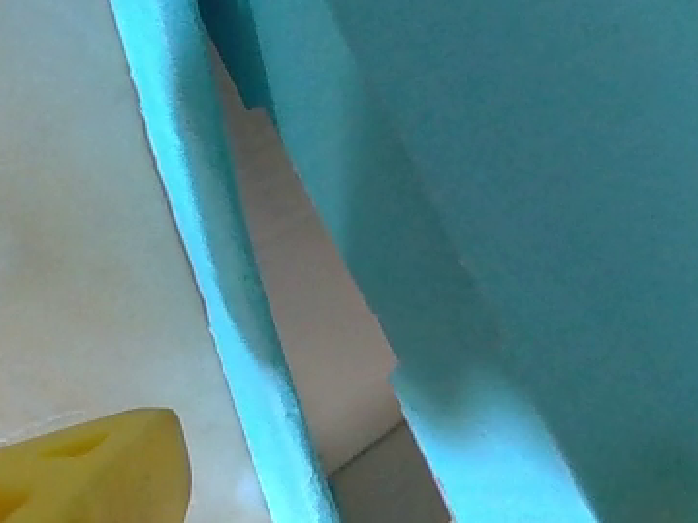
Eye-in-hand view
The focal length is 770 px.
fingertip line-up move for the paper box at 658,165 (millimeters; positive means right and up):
[+29, +22]
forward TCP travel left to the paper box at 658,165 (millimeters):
36
